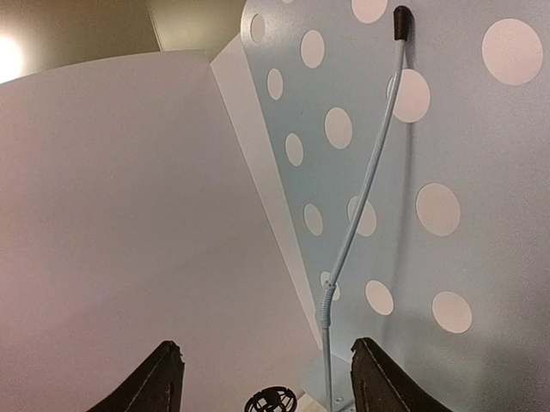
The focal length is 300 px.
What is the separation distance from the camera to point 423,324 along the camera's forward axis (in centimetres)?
11.3

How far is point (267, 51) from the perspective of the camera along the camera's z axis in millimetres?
162

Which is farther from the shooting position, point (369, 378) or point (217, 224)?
point (217, 224)

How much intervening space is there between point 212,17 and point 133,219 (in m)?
0.613

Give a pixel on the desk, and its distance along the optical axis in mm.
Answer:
[412, 172], 103 mm

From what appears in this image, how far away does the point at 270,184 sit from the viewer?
0.688 m

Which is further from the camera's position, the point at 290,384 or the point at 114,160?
the point at 290,384

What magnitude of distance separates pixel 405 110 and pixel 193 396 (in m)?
0.661

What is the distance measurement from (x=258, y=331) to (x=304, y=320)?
0.496 ft

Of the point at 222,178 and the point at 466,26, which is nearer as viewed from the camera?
the point at 466,26

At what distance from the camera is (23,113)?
0.414 m

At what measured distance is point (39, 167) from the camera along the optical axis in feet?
1.415

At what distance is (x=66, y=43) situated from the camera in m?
0.756

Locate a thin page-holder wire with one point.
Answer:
(369,180)

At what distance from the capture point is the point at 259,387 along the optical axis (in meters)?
0.631

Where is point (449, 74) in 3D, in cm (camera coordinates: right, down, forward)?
(5.9, -4.3, 7.8)

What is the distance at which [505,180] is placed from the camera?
0.071 m

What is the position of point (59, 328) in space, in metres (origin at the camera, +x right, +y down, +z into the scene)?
(-0.379, 0.221, 0.411)

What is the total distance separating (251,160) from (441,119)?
2.082 ft
